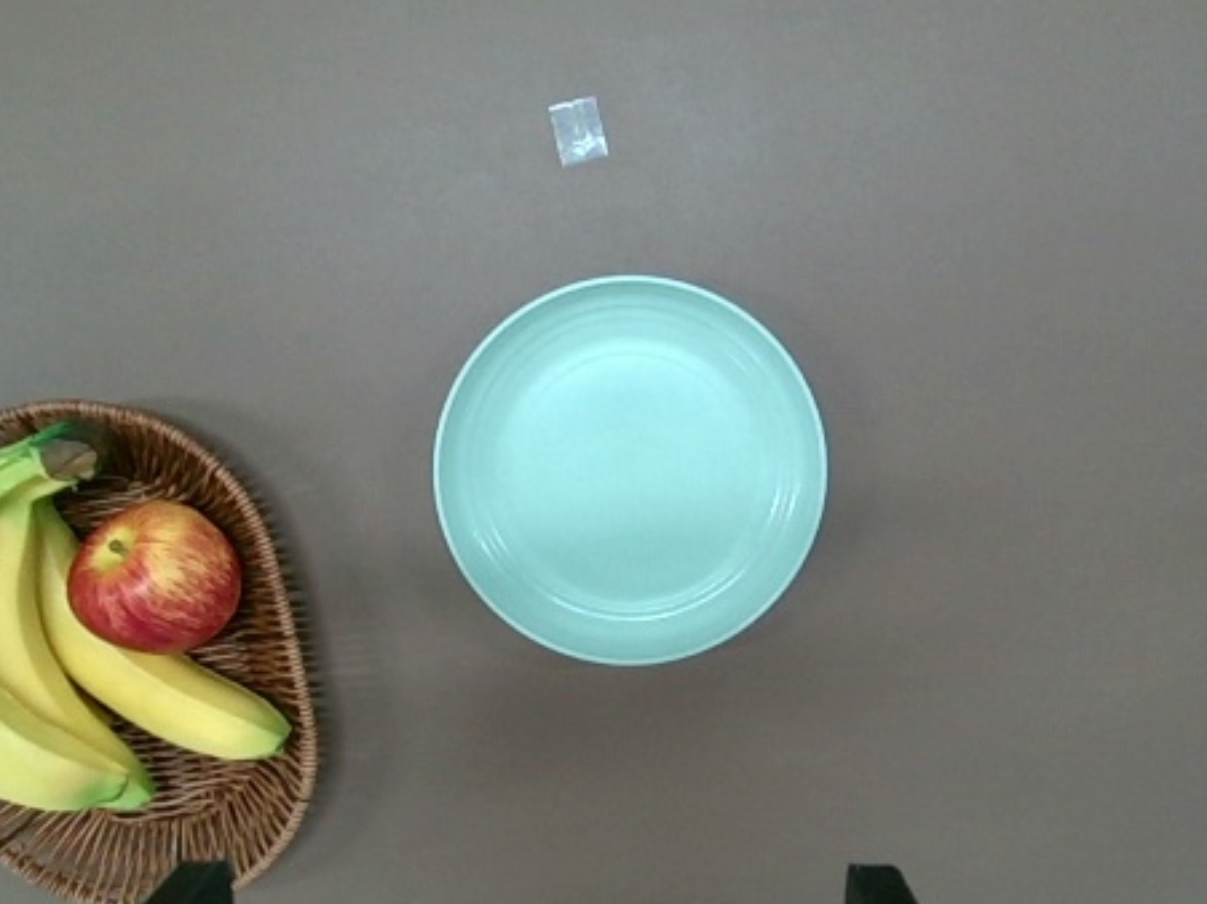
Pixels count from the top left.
the mint-green plate width across: 20 cm
the small pale scrap depth estimate: 51 cm
sensor-to-mint-green plate distance: 54 cm
